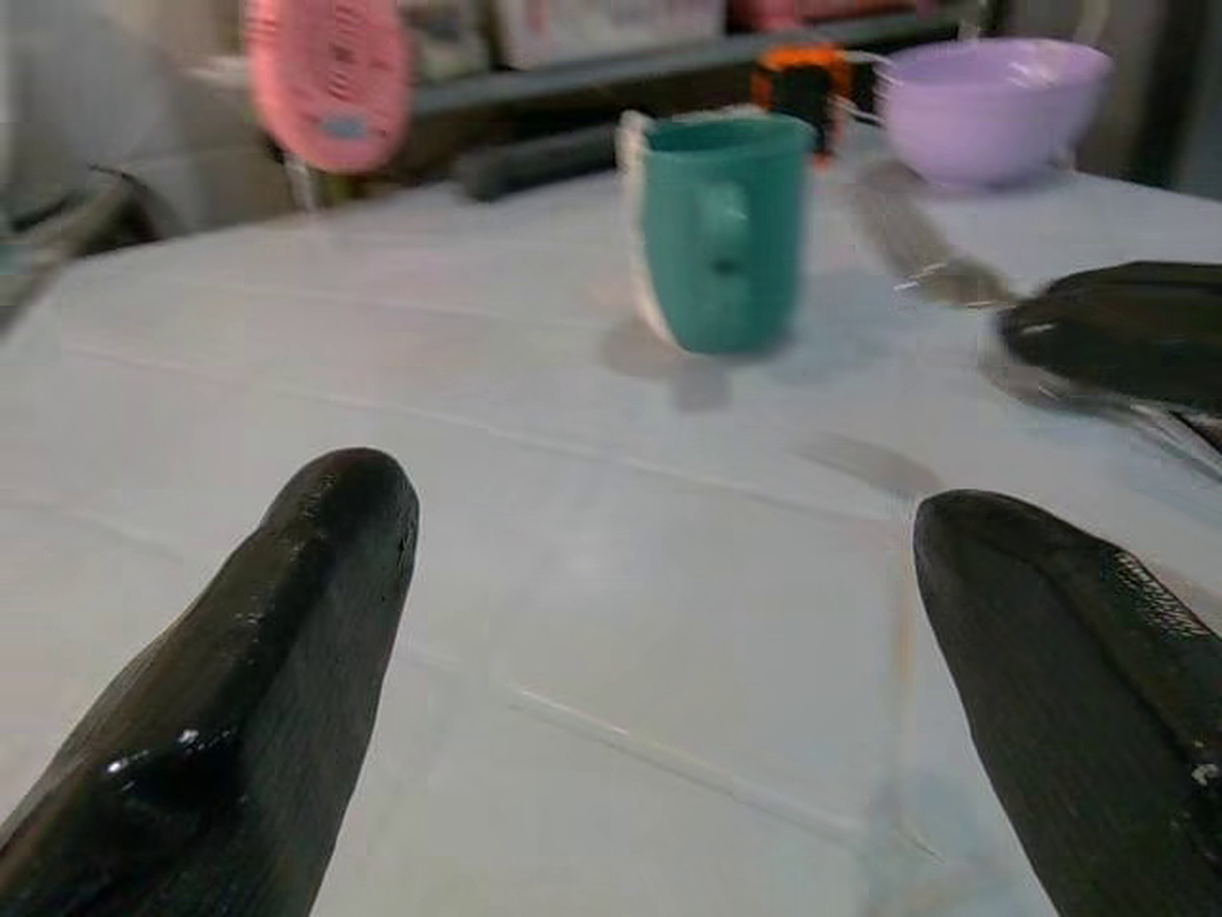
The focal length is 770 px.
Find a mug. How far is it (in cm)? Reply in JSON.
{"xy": [715, 224], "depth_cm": 29.7}
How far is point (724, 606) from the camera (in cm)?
22.1
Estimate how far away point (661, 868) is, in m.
0.16
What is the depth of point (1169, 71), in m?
0.76
